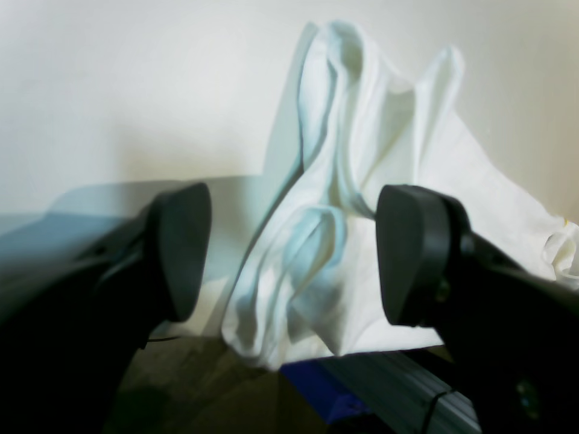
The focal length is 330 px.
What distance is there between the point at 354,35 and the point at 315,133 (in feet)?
0.17

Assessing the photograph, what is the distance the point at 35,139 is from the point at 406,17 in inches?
7.21

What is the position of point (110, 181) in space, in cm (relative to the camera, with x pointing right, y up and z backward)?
(-6.5, 1.3, -12.3)

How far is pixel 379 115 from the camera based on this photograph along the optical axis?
0.18 metres

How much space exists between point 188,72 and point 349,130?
3.16 inches

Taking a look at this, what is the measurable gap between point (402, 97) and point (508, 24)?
0.426 feet

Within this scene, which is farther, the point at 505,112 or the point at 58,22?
the point at 505,112

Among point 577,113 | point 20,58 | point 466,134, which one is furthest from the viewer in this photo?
point 577,113

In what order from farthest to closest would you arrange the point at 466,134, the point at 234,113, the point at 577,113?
the point at 577,113 > the point at 466,134 > the point at 234,113

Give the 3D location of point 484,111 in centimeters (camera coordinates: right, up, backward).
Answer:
(15.2, 8.2, -24.9)

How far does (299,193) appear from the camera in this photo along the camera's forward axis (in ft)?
0.54

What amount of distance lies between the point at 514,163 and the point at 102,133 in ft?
1.11

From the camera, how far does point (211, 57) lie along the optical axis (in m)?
0.13

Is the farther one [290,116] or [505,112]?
[505,112]

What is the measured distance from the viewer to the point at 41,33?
4.00 inches

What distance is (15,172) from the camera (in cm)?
10.8

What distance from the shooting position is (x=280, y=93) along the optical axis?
0.493ft

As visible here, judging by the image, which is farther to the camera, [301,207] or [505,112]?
[505,112]

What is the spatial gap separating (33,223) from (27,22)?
6.2 centimetres

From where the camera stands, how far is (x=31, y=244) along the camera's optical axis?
0.374 ft

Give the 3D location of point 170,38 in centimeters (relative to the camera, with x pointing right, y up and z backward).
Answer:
(-4.3, 6.4, -12.1)

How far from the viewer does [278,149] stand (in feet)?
0.52

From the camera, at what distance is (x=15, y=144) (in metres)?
0.11
